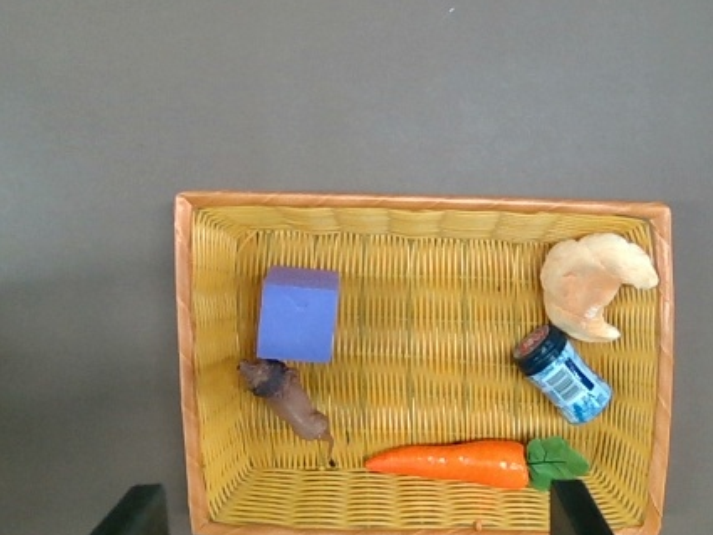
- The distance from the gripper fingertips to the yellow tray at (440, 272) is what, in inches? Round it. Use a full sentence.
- The gap from the gripper tips to the yellow tray at (440, 272) is around 16 in.
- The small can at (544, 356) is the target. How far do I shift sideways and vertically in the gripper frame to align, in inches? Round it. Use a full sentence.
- The sideways and vertical offset from the gripper's axis to the small can at (544, 356) is 5 in to the right and 3 in down.
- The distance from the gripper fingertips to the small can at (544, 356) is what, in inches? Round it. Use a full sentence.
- The gap from the gripper tips to the small can at (544, 356) is around 16 in.
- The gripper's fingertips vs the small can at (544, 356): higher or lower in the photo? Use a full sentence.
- The gripper's fingertips are lower in the photo.
